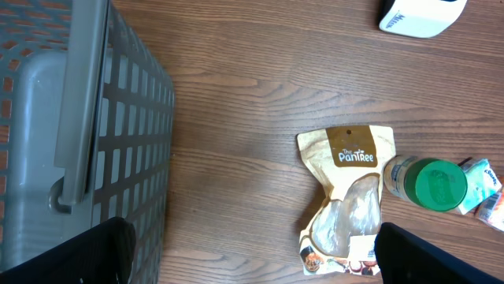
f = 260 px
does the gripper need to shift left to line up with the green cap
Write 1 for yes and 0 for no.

0

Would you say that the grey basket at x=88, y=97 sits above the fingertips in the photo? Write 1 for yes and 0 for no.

1.

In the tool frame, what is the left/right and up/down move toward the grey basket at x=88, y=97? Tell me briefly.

Slide 3.3 in left and 1.4 in up.

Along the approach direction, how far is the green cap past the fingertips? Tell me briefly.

Approximately 7.7 in.

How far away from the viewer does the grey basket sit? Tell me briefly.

That's 5.2 in.

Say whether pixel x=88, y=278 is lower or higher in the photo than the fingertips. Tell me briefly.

Pixel x=88, y=278 is lower in the photo.

